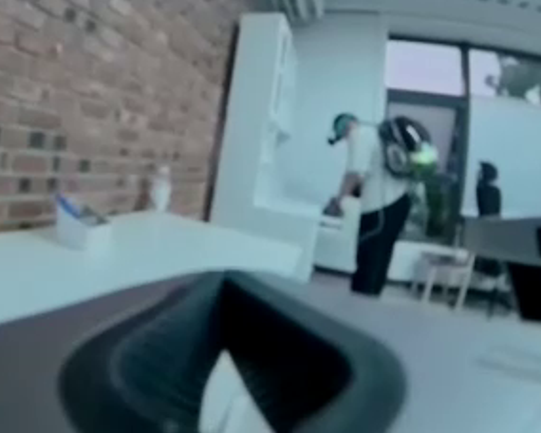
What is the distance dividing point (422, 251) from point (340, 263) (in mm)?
769

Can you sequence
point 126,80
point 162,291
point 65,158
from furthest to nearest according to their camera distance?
point 126,80 > point 65,158 > point 162,291

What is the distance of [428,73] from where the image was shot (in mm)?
2750

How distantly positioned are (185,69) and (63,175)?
74.5 centimetres

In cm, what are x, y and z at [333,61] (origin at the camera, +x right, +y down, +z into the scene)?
(66.9, -147.8, 254.5)

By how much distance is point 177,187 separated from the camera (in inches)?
52.06

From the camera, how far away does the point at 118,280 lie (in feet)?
1.71

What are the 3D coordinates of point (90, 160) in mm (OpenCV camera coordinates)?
(-539, -145, 744)

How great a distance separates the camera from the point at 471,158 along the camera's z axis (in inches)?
109.09

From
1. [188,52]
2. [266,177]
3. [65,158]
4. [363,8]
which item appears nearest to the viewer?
[65,158]

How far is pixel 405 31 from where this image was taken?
8.575 feet

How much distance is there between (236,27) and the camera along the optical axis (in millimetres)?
1530

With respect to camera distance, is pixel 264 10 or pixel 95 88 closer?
pixel 95 88

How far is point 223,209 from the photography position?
164.4 cm

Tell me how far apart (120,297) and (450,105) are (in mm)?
3511

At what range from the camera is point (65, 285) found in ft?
1.44

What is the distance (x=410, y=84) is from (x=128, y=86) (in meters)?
3.00

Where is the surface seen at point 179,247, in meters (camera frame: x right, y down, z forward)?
(-0.246, 0.093, 0.779)

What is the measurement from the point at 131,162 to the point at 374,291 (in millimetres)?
1732

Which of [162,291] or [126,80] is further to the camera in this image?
[126,80]

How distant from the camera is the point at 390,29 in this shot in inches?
103.44

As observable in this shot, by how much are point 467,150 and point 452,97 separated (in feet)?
1.91
